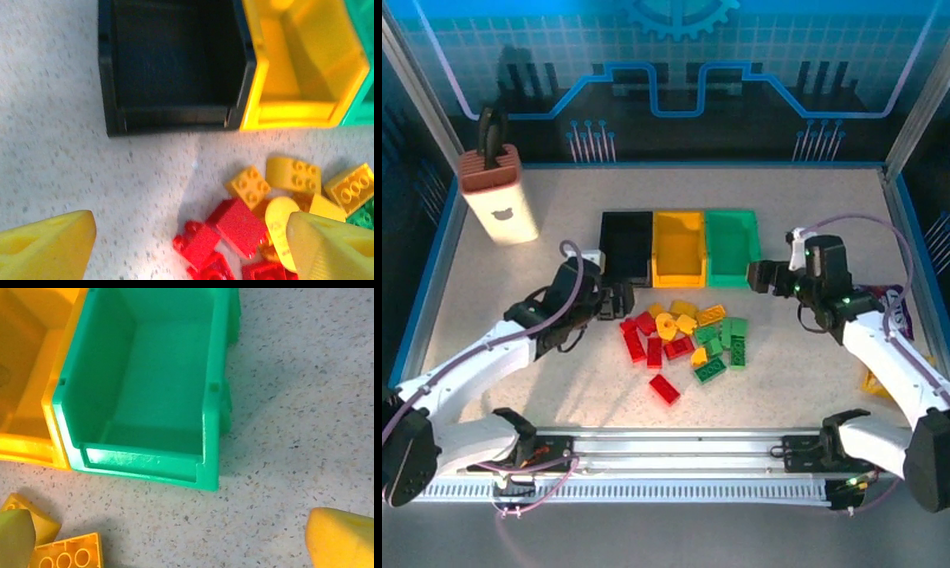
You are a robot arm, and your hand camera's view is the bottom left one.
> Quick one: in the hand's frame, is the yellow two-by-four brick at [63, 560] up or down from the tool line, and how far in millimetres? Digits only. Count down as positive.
+135
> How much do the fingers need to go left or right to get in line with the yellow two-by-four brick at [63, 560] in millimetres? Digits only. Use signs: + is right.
-81
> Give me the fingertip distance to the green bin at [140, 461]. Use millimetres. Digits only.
133
